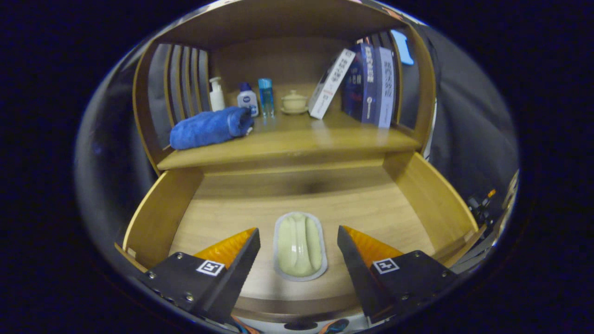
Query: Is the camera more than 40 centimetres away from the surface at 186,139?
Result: no
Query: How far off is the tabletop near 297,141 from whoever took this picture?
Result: 24.9 centimetres
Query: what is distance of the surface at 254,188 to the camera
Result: 32.3 centimetres
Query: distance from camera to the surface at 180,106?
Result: 24.7 centimetres
